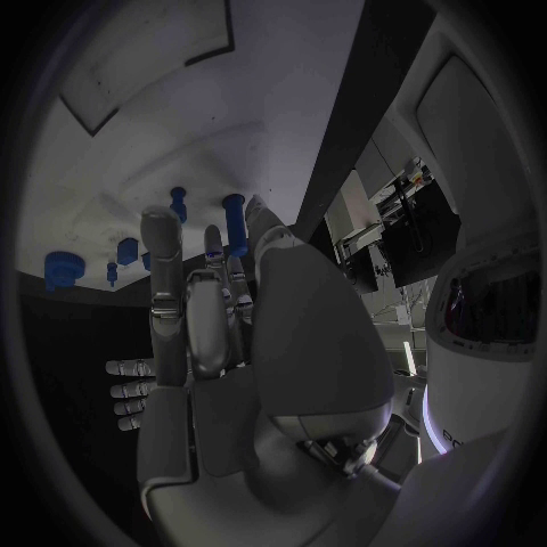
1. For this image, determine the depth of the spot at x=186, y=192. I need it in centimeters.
approx. 10.4 cm
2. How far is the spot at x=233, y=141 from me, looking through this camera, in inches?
approx. 3.2 in
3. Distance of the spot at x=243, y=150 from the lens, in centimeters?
approx. 9.1 cm
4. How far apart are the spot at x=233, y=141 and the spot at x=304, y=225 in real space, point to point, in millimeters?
approx. 213 mm
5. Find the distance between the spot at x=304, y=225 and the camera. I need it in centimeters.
approx. 27.6 cm
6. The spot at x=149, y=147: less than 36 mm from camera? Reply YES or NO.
NO
